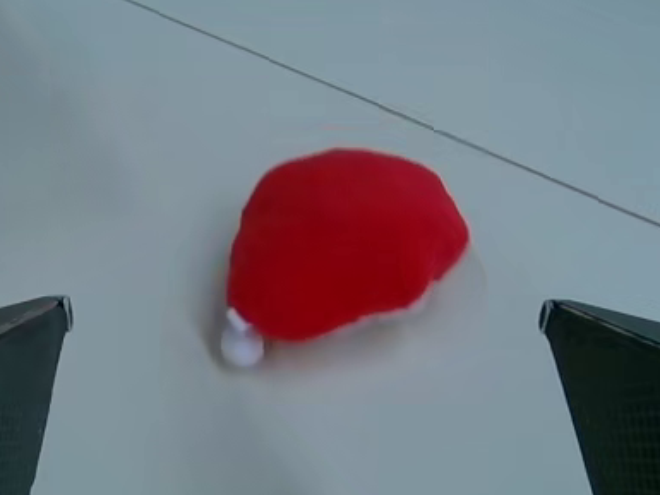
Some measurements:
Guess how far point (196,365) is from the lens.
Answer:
It's 18.6cm away.
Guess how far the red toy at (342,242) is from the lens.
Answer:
It's 17.6cm away.
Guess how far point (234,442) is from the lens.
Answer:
It's 17.1cm away.
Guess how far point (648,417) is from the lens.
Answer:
It's 7.9cm away.
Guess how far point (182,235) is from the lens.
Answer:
It's 22.1cm away.
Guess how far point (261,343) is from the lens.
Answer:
It's 18.5cm away.
